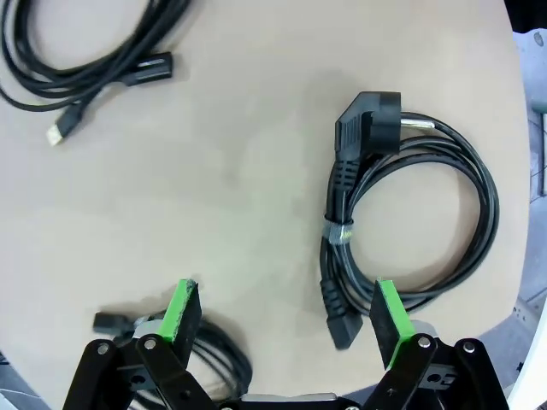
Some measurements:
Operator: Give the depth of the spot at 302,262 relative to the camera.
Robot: I'd say 0.217 metres.
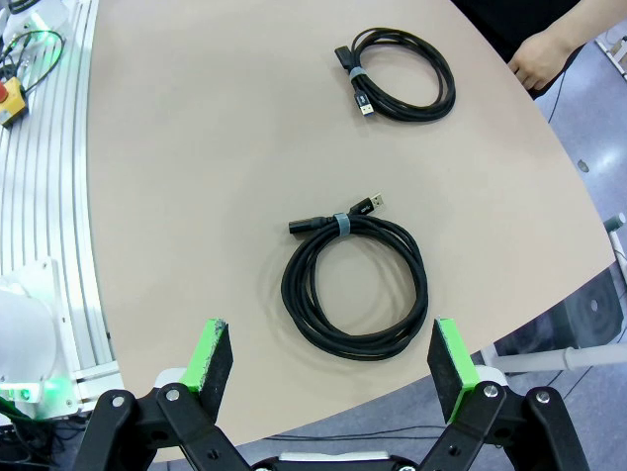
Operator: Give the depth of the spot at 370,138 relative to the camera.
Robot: I'd say 0.387 metres.
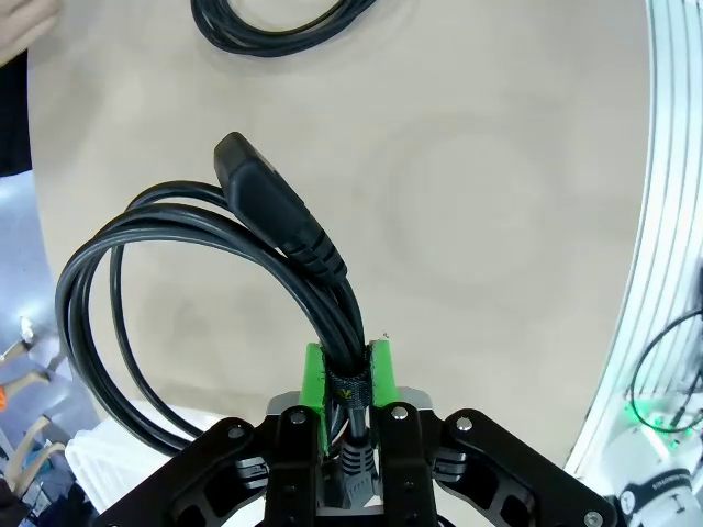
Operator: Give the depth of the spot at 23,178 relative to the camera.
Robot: I'd say 1.342 metres.
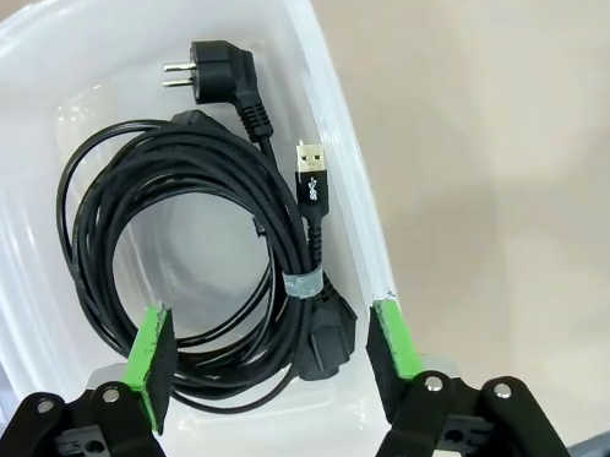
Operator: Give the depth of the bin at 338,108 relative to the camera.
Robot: I'd say 0.175 metres.
